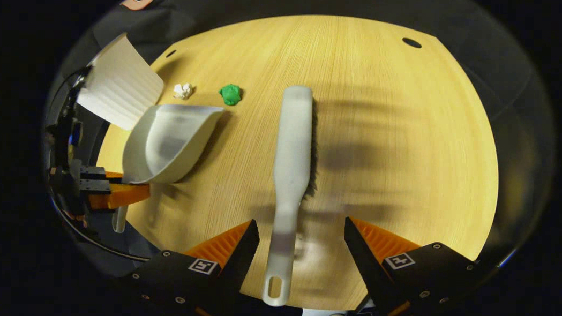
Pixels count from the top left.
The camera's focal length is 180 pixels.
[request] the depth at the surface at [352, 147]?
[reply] Around 18.6 cm
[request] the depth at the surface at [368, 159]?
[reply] Around 17.7 cm
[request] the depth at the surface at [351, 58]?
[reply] Around 23.0 cm
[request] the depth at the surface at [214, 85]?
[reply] Around 27.7 cm
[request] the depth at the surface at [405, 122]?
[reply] Around 17.8 cm
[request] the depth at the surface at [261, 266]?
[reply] Around 16.9 cm
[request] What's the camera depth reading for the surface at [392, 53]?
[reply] Around 21.6 cm
